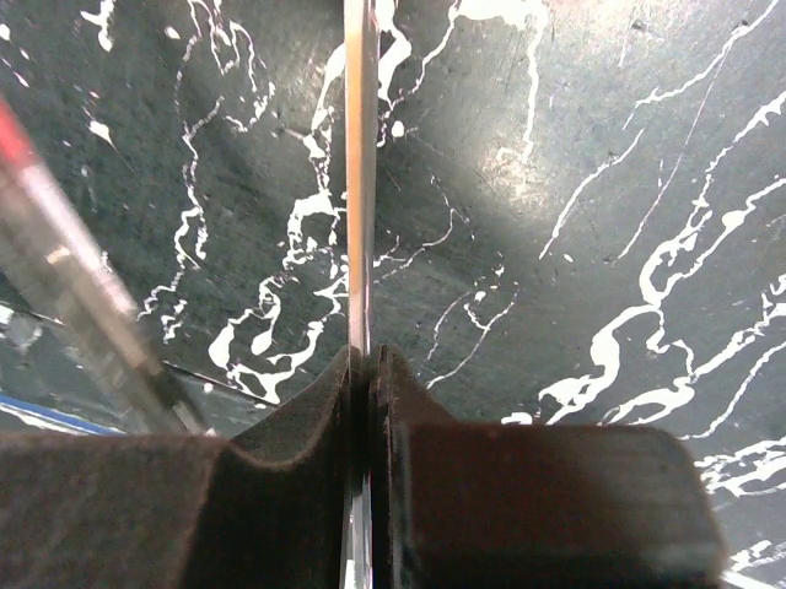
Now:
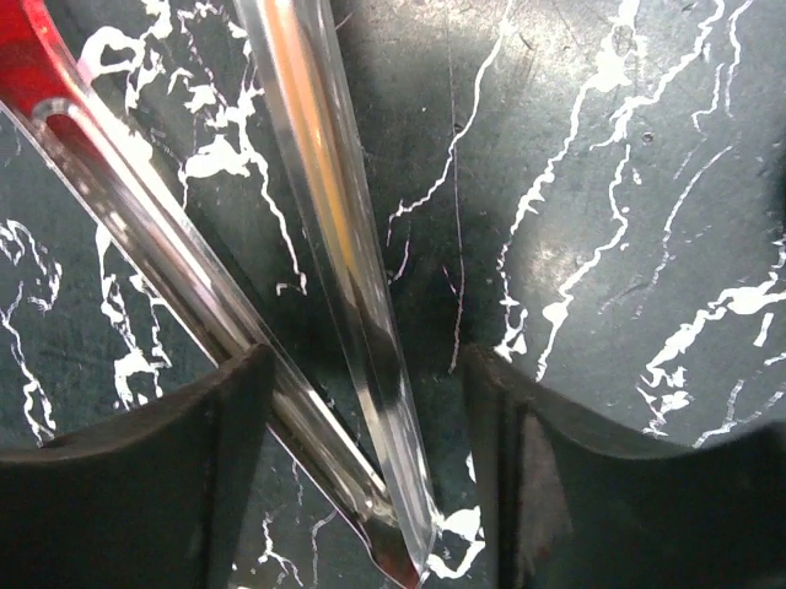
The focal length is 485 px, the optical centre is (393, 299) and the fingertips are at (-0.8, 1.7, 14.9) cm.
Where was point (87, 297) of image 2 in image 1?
[292, 126]
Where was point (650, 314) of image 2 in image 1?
out of view
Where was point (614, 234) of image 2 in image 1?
out of view
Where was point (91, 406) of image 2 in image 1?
[252, 242]
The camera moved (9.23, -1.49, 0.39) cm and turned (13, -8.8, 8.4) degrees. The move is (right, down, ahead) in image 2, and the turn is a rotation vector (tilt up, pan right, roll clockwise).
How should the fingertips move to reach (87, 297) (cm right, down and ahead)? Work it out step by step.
Same point in image 1: (292, 126)
Lens distortion: small
Corrected for the turn = (292, 126) rotated by (-13, 8.8, -8.4) degrees = (356, 255)
Disparity in x = 356 - 87 = 269 px
Pixels from centre = 356 - 393 = -37 px
Depth = (focal length · move right - pixels from centre · move ahead) / disparity = (485 · 9.23 - (-37) · 0.39) / 269 = (4476.55 - (-14.43)) / 269 = 4490.98 / 269 = 16.7 cm
Right of the camera ≈ -10.7 cm
Down from the camera ≈ -0.1 cm
Offset = (right, down, depth) - fingertips = (-10.7, -0.1, 16.7) - (-0.8, 1.7, 14.9) = (-9.9, -1.8, 1.8) cm
If I closed now, would that point be between the fingertips? no
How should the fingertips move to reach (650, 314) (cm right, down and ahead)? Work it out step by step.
Same point in image 1: out of view, so can't triangulate
Estimated depth ≈ 14.9 cm
Right of the camera = (x - centre x) · depth / focal length = (650 - 393) · 14.9 / 485 = 7.9 cm
Down from the camera = (y - centre y) · depth / focal length = (314 - 299) · 14.9 / 485 = 0.5 cm
Offset = (right, down, depth) - fingertips = (7.9, 0.5, 14.9) - (-0.8, 1.7, 14.9) = (8.7, -1.2, 0.0) cm
If I closed now, would that point be between the fingertips? no
